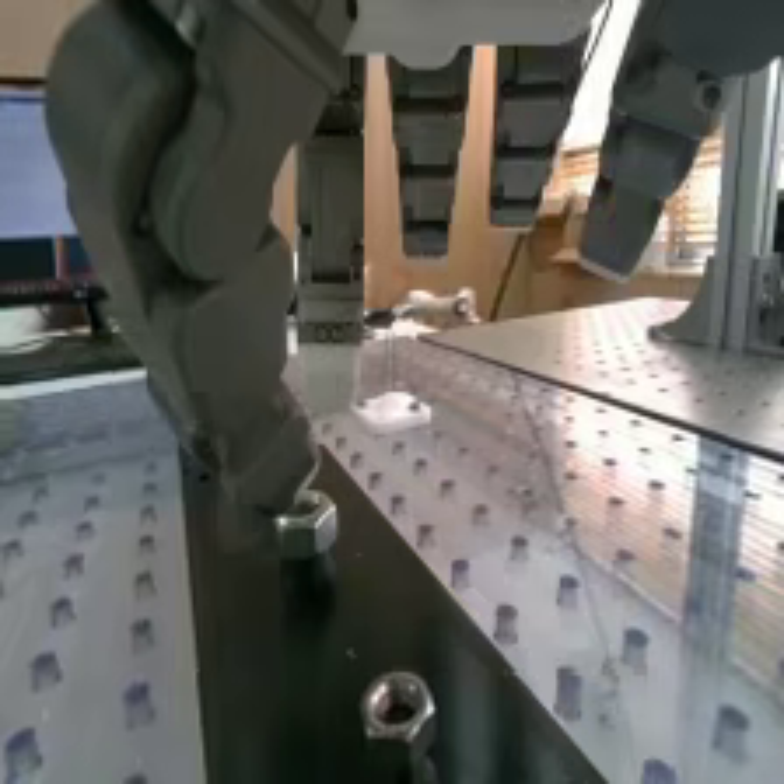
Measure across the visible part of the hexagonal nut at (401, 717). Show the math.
Real size ~ 1.3 cm
Edges: (362, 717), (435, 717)
Size in pixels = 435 - 362 = 73 px
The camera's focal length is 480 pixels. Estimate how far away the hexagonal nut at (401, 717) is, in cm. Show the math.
Depth = focal length * real size / size in pixels = 480 * 1.3 / 73 = 8.5 cm
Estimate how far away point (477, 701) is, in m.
0.108
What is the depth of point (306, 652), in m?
0.123
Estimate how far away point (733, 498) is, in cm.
19.4
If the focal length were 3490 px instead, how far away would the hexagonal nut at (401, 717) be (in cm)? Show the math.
Depth = focal length * real size / size in pixels = 3490 * 1.3 / 73 = 62.2 cm
